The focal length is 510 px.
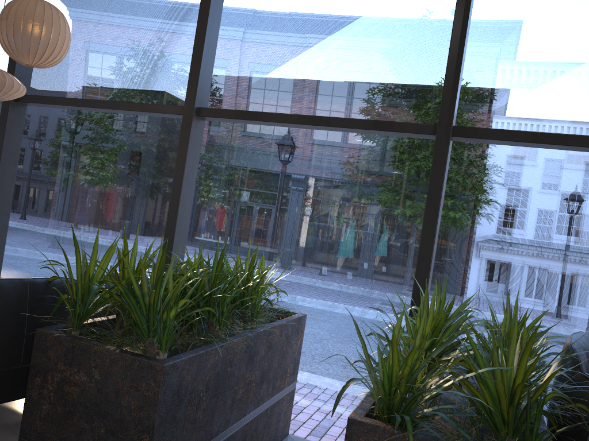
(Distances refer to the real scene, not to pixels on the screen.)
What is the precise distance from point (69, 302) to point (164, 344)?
59cm

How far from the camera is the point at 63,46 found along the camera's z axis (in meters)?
3.63

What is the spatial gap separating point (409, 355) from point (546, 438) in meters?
0.50

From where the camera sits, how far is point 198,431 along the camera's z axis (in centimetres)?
243

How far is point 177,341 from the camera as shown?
2.61m

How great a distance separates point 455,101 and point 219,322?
2.18 m

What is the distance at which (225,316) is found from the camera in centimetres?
270

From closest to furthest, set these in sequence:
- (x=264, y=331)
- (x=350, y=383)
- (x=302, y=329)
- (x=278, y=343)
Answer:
(x=350, y=383)
(x=264, y=331)
(x=278, y=343)
(x=302, y=329)

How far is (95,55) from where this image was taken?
192 inches

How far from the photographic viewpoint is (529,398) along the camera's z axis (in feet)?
5.60

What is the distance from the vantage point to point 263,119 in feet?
13.3

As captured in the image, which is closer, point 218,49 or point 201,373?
point 201,373

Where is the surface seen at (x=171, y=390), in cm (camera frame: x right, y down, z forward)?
(-52, 72, 215)

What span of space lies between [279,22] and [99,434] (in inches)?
132

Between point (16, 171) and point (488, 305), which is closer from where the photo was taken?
point (16, 171)

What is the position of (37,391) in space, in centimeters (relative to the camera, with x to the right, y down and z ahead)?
(-116, 77, 230)

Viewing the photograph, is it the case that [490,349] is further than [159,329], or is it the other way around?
[490,349]

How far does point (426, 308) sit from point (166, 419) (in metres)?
1.33

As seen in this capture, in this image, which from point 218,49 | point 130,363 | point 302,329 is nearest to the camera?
point 130,363

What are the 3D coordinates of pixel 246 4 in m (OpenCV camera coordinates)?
(-0.41, -1.84, 4.34)

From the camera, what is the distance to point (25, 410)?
2318 mm

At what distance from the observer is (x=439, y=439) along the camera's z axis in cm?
173

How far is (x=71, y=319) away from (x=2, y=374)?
1.37 ft
